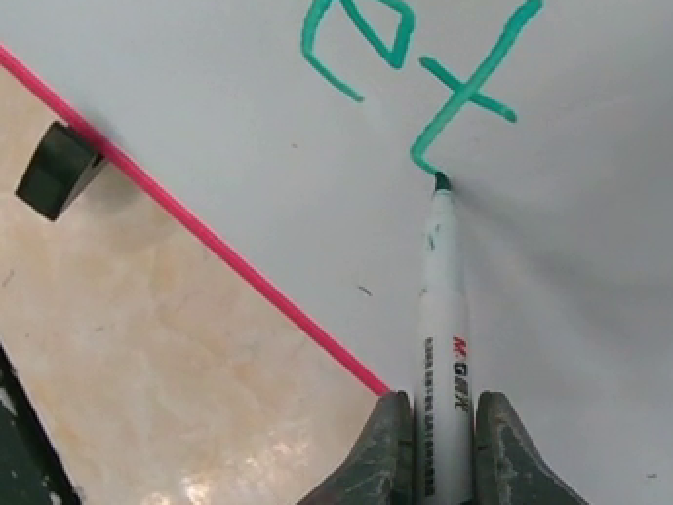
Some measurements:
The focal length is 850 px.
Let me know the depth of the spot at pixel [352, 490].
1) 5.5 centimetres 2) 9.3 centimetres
2) 9.3 centimetres

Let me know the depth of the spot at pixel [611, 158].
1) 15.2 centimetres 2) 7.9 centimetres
1) 15.2 centimetres

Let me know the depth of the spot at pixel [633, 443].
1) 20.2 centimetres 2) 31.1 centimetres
1) 20.2 centimetres

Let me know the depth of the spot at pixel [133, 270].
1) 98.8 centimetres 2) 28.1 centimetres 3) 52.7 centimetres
2) 28.1 centimetres

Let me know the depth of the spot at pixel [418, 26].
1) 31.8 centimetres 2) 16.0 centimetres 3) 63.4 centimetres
2) 16.0 centimetres

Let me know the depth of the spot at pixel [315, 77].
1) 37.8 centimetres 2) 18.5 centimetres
2) 18.5 centimetres

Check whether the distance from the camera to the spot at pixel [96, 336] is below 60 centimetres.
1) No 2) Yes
2) Yes

